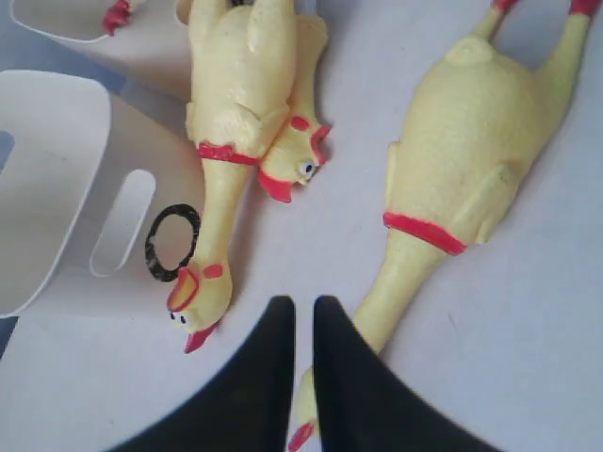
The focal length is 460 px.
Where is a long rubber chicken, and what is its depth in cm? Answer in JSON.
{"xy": [484, 113], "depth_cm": 26.4}
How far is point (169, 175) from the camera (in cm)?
36.2
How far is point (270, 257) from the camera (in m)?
0.39
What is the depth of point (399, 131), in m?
0.36
